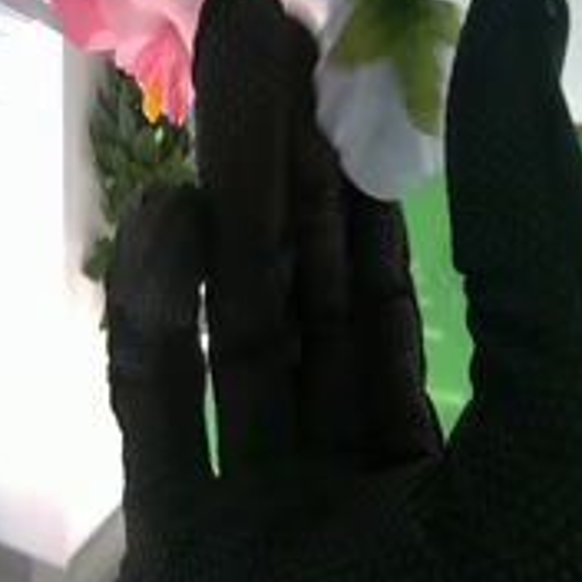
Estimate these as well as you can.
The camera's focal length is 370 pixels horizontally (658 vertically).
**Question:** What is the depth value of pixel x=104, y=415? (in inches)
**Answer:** 124.5 in

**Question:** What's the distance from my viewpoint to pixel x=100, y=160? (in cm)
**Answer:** 277.8 cm

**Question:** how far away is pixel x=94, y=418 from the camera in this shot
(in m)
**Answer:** 3.058 m

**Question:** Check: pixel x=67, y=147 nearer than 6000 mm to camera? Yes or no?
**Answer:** yes

